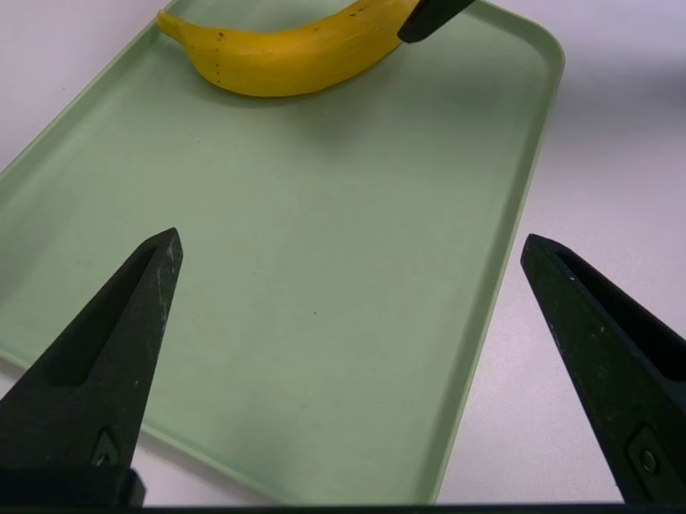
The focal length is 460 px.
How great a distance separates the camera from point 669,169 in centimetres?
34.3

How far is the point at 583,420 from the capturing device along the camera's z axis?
25.1cm

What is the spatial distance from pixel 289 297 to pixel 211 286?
0.138ft

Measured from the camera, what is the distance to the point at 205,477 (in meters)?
0.207

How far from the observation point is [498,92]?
0.344 m

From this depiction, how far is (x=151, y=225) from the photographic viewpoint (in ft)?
0.828

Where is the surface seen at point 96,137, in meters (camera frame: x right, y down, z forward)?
(-0.149, -0.072, 0.270)

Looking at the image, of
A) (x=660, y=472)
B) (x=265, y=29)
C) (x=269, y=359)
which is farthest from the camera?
(x=265, y=29)

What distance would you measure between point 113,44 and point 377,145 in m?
0.194

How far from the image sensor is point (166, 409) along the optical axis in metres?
0.214

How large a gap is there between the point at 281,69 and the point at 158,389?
0.197 m

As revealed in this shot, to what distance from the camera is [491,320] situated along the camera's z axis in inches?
10.48

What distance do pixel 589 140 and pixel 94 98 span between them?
1.114 feet

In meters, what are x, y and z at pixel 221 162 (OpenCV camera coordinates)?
(-0.074, -0.058, 0.278)

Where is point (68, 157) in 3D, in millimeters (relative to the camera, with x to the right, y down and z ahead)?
(-161, -59, 261)

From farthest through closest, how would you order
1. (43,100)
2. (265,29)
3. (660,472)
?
(265,29)
(43,100)
(660,472)

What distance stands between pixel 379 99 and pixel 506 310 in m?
0.163

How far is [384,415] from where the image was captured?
23.1 cm

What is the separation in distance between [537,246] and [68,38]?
33.3cm

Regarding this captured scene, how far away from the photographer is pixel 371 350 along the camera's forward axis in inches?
9.60

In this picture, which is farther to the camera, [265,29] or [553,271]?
[265,29]

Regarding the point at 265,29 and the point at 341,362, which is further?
the point at 265,29
